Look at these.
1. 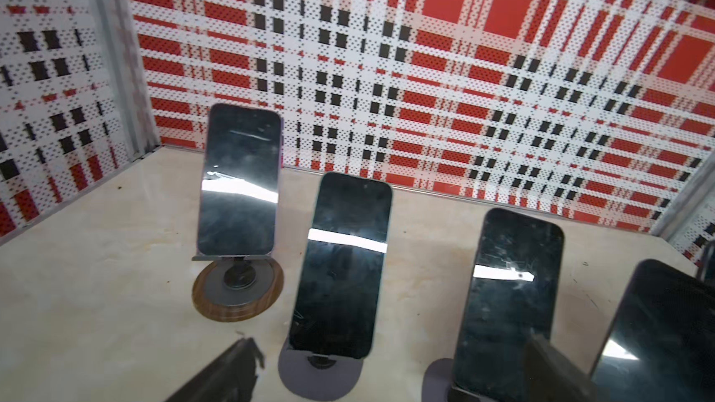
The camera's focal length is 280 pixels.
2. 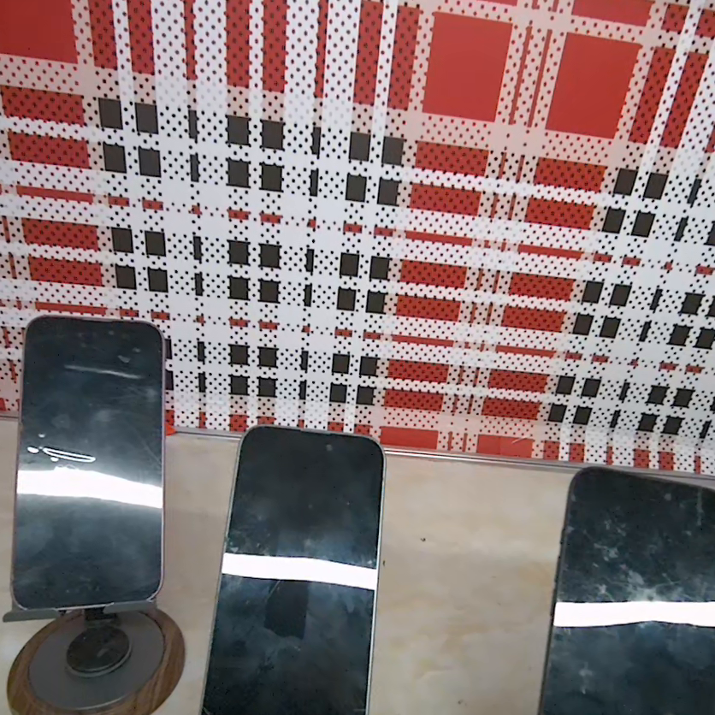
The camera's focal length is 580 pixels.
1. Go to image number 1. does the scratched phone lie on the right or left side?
right
